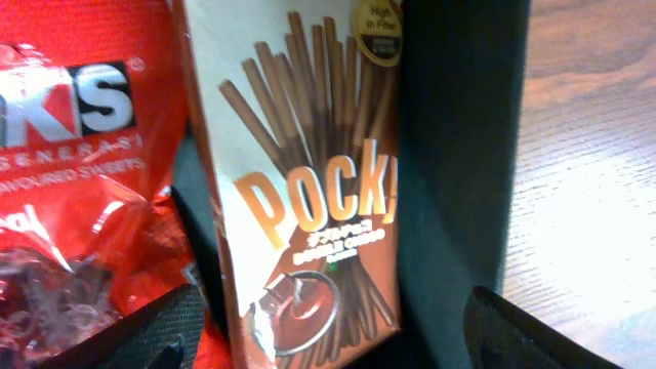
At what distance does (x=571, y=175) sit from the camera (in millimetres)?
197

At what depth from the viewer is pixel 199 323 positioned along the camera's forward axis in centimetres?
9.6

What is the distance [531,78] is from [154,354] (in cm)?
19.4

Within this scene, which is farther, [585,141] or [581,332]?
[581,332]

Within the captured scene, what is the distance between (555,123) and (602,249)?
109 mm

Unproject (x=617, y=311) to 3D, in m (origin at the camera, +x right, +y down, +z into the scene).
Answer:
(0.219, 0.096, 0.251)

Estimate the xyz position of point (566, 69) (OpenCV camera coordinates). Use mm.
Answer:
(124, -61, 173)

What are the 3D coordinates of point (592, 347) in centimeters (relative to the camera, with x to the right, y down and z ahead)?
(20.5, 12.7, 25.7)

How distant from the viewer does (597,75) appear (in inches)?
7.06

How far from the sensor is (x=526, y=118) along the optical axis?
17.6cm

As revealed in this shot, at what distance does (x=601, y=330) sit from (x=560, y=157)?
0.529ft

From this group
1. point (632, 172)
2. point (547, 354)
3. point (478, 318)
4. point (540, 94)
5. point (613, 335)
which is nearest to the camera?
point (547, 354)

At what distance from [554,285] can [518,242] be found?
54 mm

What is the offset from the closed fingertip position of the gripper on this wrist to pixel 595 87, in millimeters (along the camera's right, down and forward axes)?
(147, -87, 86)

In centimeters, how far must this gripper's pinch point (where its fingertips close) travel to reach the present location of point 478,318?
4.1

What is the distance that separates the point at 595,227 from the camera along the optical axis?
0.22 metres

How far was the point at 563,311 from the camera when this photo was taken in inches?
9.21

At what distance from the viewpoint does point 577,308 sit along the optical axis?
23.7cm

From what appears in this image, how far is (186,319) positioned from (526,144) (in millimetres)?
182

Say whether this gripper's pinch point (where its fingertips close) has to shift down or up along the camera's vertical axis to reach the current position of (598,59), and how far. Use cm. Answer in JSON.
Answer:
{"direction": "up", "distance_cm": 10.1}

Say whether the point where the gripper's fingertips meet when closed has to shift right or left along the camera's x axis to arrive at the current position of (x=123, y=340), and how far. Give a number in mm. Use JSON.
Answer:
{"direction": "left", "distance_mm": 38}

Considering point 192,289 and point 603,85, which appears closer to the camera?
point 192,289

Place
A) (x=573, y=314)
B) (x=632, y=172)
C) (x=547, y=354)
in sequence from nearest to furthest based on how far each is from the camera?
1. (x=547, y=354)
2. (x=632, y=172)
3. (x=573, y=314)

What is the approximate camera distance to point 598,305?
24.3 cm

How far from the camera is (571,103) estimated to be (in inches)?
7.11

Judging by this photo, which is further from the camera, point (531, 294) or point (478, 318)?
point (531, 294)
